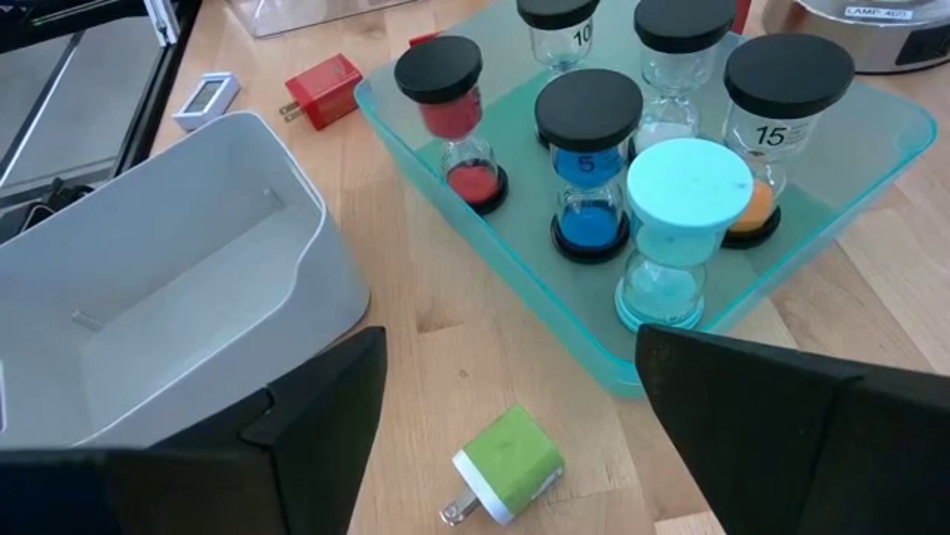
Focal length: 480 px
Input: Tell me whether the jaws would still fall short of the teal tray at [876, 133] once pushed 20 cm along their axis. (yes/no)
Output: no
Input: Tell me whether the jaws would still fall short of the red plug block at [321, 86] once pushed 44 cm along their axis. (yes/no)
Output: no
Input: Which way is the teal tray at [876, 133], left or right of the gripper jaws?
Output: right
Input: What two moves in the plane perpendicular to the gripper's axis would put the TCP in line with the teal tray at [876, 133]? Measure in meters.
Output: 0.183 m to the right; 0.035 m up
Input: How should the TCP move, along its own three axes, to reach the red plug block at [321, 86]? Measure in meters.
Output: 0.135 m to the left; 0.055 m up; 0.321 m forward
